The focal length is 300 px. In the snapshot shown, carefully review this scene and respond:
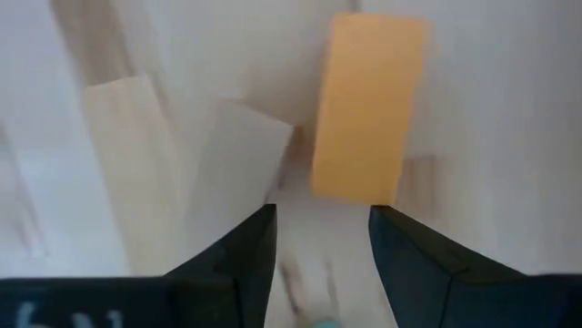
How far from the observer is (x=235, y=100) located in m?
0.131

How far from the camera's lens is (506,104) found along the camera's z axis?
0.393ft

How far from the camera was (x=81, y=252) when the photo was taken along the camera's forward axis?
0.153 meters

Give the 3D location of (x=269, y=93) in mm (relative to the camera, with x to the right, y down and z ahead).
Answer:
(-11, -32, 129)

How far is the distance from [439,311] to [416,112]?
0.084m

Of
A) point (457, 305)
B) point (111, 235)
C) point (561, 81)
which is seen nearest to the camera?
point (457, 305)

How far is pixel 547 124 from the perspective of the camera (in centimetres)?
11.9

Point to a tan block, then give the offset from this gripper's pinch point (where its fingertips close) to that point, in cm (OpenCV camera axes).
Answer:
[136,164], offset (-8.6, -1.9, 3.2)

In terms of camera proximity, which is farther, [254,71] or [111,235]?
[111,235]

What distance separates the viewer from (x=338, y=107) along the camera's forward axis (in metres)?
0.098

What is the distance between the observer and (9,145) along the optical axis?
0.146m

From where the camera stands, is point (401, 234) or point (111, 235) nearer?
point (401, 234)

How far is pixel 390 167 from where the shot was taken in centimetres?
10.0

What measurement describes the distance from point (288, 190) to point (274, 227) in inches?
1.58

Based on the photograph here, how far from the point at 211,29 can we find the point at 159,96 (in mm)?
38

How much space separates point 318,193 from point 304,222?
3.8cm

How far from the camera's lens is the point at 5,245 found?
0.157m

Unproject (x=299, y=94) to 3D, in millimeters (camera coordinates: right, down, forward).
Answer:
(2, -31, 127)

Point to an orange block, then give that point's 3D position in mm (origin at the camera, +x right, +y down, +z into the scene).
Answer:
(369, 118), at (25, -16, 97)
